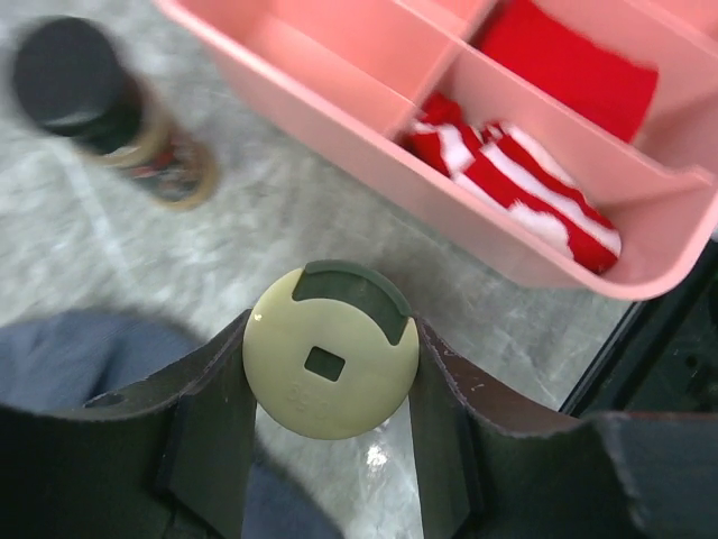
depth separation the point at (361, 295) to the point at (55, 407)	7.9 centimeters.
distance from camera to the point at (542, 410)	7.2 centimeters.
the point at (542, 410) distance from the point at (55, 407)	21.2 centimeters.
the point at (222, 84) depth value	24.8 centimeters.
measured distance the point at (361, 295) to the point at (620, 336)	18.8 centimeters.
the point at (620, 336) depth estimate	23.6 centimeters.
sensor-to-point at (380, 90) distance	24.5 centimeters.
